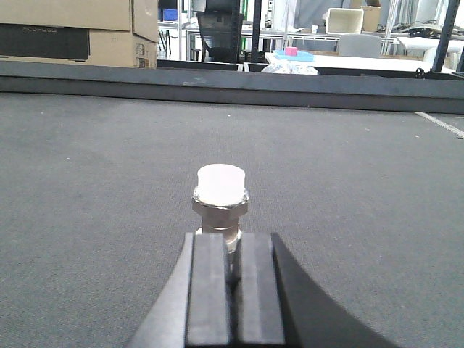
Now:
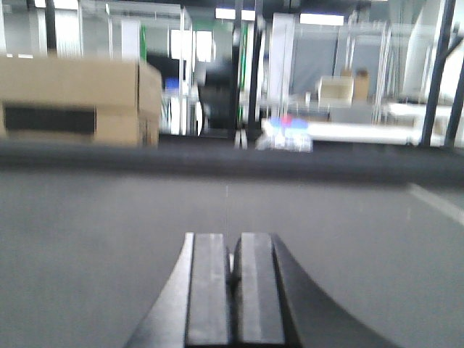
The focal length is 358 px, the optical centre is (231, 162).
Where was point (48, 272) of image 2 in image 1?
[47, 184]
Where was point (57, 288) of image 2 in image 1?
[56, 198]
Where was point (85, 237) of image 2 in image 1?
[84, 154]
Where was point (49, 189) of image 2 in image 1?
[45, 112]
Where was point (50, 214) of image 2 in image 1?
[47, 134]
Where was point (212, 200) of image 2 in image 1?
[214, 123]
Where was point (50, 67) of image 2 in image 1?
out of view
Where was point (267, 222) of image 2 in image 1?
[271, 143]
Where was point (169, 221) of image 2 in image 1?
[169, 141]
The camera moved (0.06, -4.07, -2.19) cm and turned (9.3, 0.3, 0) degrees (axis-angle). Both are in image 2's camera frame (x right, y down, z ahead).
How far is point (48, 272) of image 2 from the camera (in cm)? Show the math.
Match in image 1: (47, 184)
Lens distortion: small
With the camera's turn undone = (47, 184) rotated by (-9.3, -0.3, 0) degrees = (40, 244)
Shift in y = 244 − 272 = -28 px
Pixels from centre = 244 − 162 = 82 px
Depth = (focal length × move down − pixels from centre × move ahead) / shift = (358 × (-4.07) − 82 × (-2.19)) / (-28) = (-1457.06 − (-179.58)) / (-28) = -1277.48 / (-28) = 45.6 cm
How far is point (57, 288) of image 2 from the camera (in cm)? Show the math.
Match in image 1: (56, 198)
Lens distortion: small
With the camera's turn undone = (56, 198) rotated by (-9.3, -0.3, 0) degrees = (48, 258)
Shift in y = 258 − 288 = -30 px
Pixels from centre = 258 − 162 = 96 px
Depth = (focal length × move down − pixels from centre × move ahead) / shift = (358 × (-4.07) − 96 × (-2.19)) / (-30) = (-1457.06 − (-210.24)) / (-30) = -1246.82 / (-30) = 41.6 cm
